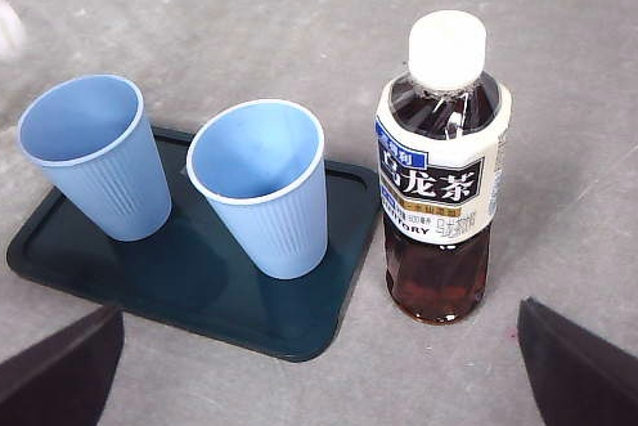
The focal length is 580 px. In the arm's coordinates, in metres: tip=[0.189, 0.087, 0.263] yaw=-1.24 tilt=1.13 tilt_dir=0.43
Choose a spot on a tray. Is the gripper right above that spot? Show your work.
Tray: pixel (67, 261)
Where the gripper would land: below the picture
Offset right in the picture ~ -0.235 m
Offset up in the picture ~ 0.189 m
Picture right, in the arm's axes = (cos(yaw), sin(yaw)) = (cos(-1.24), sin(-1.24)) = (0.325, -0.946)
Picture up, in the arm's axes = (-sin(yaw), cos(yaw)) = (0.946, 0.325)
Move = offset right * picture right + offset up * picture up = -0.235 * (0.325, -0.946) + 0.189 * (0.946, 0.325) = (0.102, 0.284) m
New position = tip + move = (0.189, 0.087) + (0.102, 0.284) = (0.291, 0.371) m
Length of the move = sqrt(0.102**2 + 0.284**2) = 0.302 m
Lined up (within 0.02 m)? 0.302 >= 0.02, so no
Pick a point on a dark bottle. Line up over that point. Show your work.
Dark bottle: pixel (440, 175)
Where the gripper would land: below the picture
Offset right in the picture ~ 0.036 m
Offset up in the picture ~ 0.114 m
Picture right, in the arm's axes = (cos(yaw), sin(yaw)) = (cos(-1.24), sin(-1.24)) = (0.325, -0.946)
Picture up, in the arm's axes = (-sin(yaw), cos(yaw)) = (0.946, 0.325)
Move = offset right * picture right + offset up * picture up = 0.036 * (0.325, -0.946) + 0.114 * (0.946, 0.325) = (0.120, 0.003) m
New position = tip + move = (0.189, 0.087) + (0.120, 0.003) = (0.309, 0.090) m
Length of the move = sqrt(0.120**2 + 0.003**2) = 0.120 m
Lined up before the move (within 0.02 m)? 0.120 >= 0.02, so no
